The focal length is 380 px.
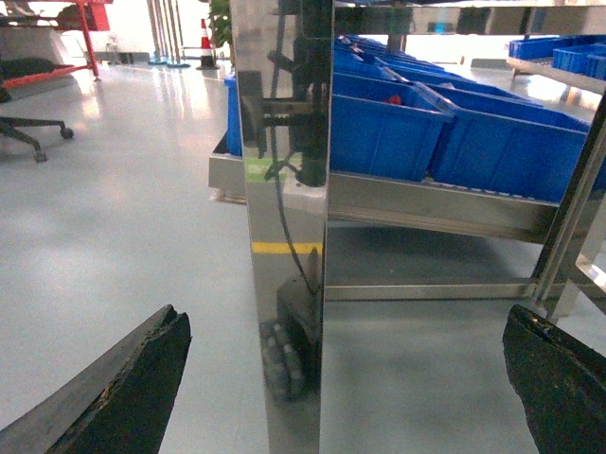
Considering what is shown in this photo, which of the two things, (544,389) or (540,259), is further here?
(540,259)

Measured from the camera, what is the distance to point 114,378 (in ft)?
0.23

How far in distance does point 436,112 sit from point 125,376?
2.692 ft

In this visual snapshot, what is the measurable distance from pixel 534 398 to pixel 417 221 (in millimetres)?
810

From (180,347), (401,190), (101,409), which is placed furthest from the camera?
(401,190)

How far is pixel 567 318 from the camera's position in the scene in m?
0.93

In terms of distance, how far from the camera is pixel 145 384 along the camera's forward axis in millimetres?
78

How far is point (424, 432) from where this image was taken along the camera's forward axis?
2.184 feet

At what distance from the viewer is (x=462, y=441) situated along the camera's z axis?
2.144 ft

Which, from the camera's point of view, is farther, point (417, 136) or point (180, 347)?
point (417, 136)

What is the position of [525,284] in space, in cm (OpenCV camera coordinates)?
(53.5, 12.2, 92.9)

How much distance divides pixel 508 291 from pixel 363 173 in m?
0.48

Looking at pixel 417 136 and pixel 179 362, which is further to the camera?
pixel 417 136

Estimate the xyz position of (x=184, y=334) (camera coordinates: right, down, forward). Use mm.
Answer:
(-33, 26, 99)

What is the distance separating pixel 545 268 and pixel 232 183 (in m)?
0.74

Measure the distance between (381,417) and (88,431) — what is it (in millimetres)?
715

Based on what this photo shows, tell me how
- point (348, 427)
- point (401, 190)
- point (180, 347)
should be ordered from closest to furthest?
point (180, 347) < point (348, 427) < point (401, 190)

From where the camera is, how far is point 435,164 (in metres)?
0.88

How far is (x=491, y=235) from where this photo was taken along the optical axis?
90.3cm

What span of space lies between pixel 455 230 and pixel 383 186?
21.9 cm

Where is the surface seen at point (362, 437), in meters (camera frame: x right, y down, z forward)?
(0.092, 0.353, 0.656)

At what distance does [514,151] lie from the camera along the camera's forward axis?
0.84 metres

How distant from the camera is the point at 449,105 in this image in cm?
83.0
